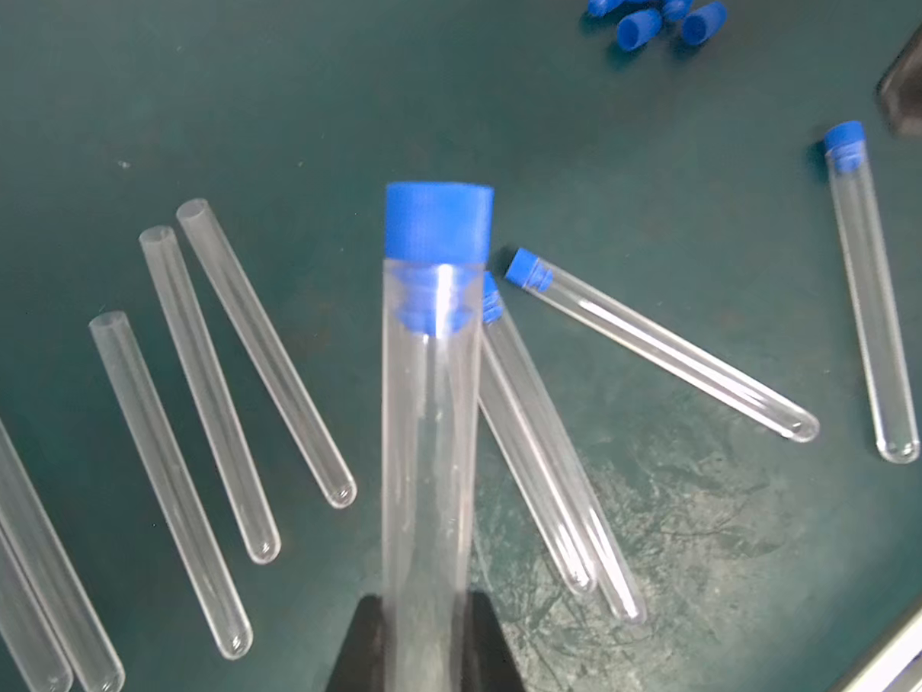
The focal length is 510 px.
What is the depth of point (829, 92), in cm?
27.7
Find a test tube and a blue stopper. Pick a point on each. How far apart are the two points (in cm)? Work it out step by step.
Test tube: pixel (857, 213), depth ~ 26.4 cm
Blue stopper: pixel (705, 22), depth ~ 26.4 cm
Offset across the image ~ 12.2 cm
Depth offset = 26.4 - 26.4 = 0.0 cm
Total distance = sqrt(offset across the image**2 + depth offset**2) = sqrt(12.2**2 + 0.0**2) = 12.2 cm
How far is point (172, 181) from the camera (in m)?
0.25
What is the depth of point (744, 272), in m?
0.26
